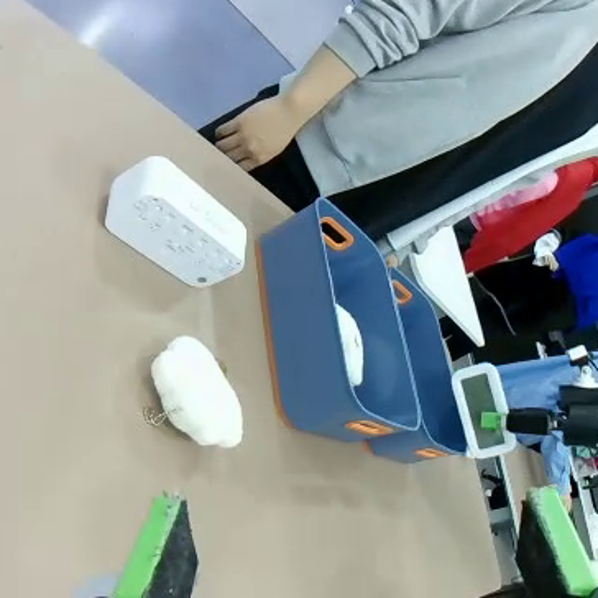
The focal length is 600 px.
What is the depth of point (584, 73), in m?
0.791
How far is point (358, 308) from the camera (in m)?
0.853
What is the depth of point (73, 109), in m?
0.479
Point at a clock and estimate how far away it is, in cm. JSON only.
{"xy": [174, 220], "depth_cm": 48.1}
